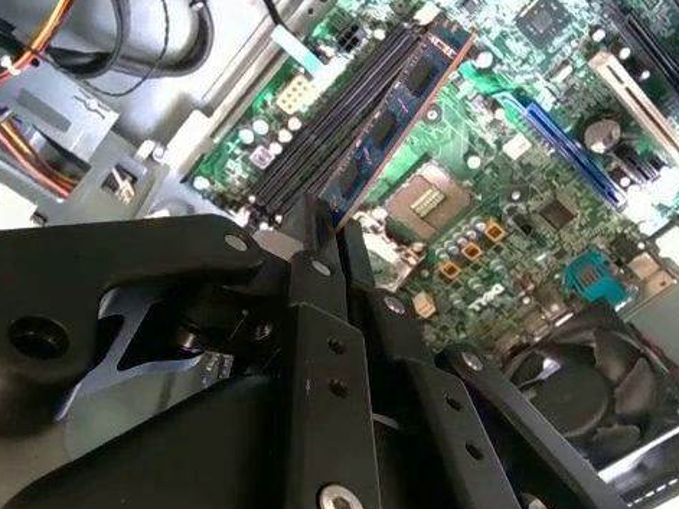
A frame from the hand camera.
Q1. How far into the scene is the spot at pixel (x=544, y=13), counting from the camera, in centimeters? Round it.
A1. 30

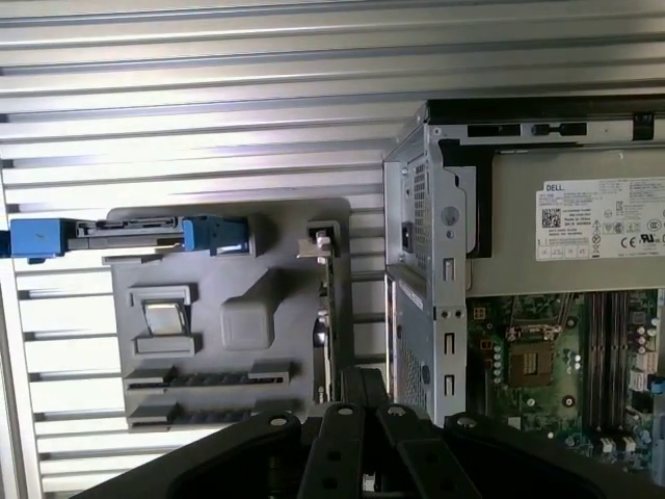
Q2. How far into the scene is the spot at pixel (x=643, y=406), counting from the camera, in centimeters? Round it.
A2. 37

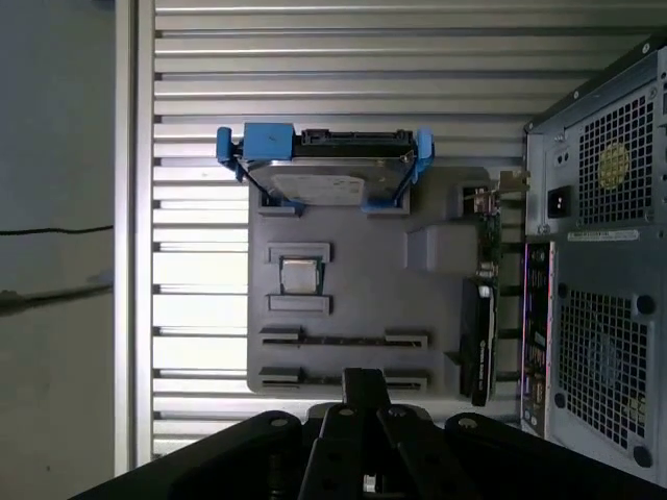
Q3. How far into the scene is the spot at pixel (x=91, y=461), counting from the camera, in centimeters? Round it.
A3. 119

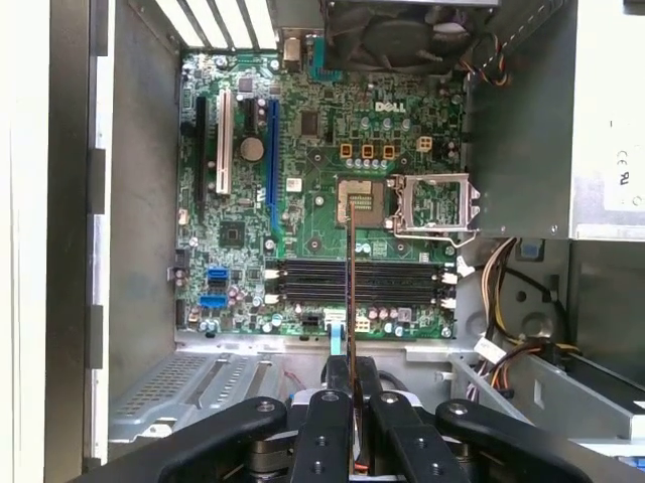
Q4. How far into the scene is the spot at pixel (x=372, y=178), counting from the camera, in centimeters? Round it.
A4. 35

